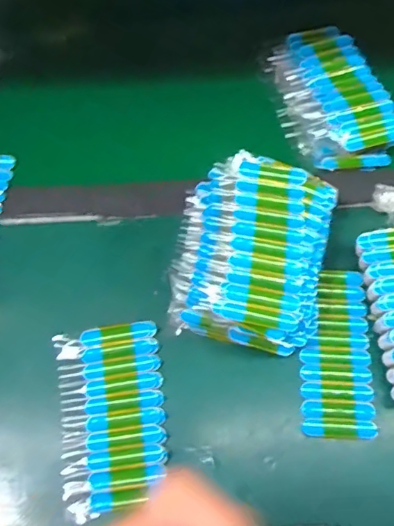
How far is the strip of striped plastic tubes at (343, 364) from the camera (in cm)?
46.6
